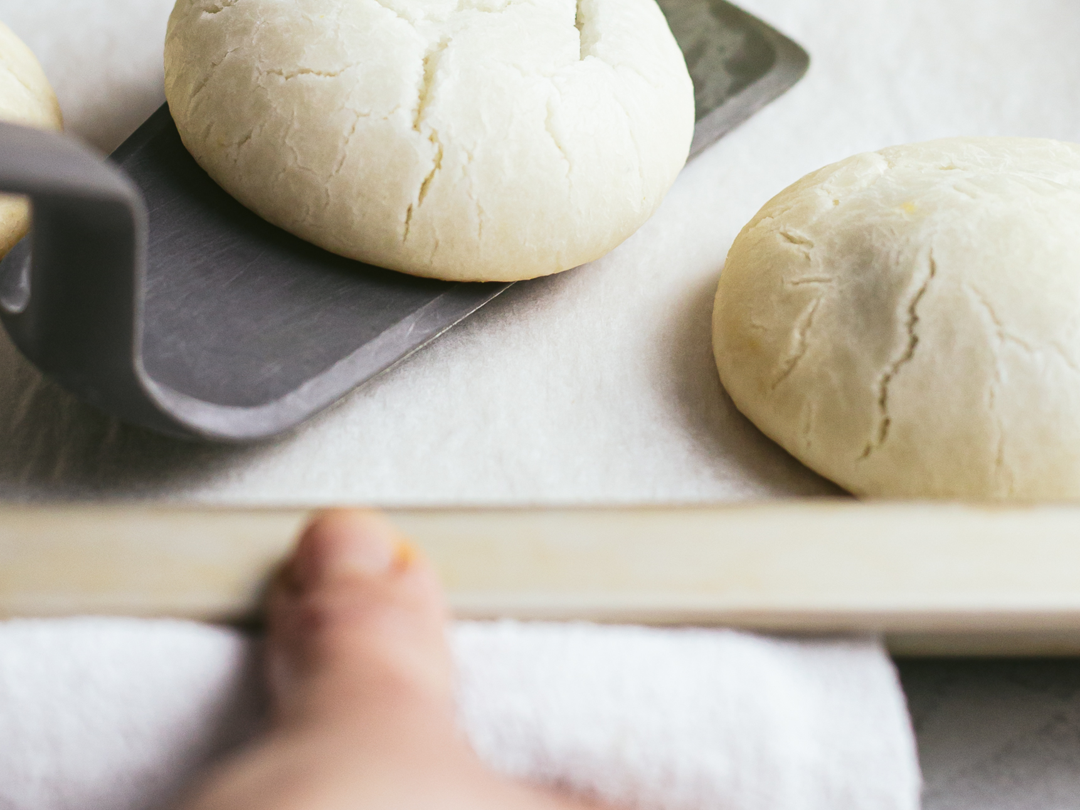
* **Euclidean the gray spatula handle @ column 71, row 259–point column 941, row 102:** 7.8 in
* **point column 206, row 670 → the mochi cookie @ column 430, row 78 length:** 4.3 in
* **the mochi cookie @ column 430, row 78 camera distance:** 14.3 in
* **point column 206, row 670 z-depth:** 11.8 in
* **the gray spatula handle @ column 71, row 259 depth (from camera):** 12.1 in
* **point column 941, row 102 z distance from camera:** 17.1 in
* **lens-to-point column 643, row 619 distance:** 12.0 in
